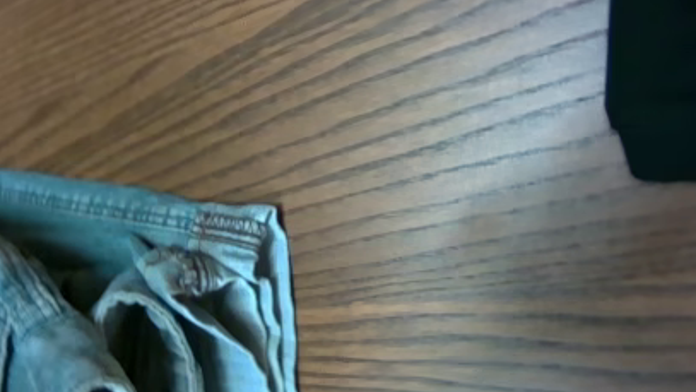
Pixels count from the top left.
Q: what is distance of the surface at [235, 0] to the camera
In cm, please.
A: That's 22.8 centimeters.
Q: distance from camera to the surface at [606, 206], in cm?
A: It's 18.5 centimeters away.
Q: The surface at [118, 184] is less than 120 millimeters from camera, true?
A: No
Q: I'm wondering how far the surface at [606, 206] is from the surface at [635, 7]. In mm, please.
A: approx 59 millimeters
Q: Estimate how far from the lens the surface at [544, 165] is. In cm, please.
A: 19.0 centimeters or so.
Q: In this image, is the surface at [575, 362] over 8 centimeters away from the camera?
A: Yes
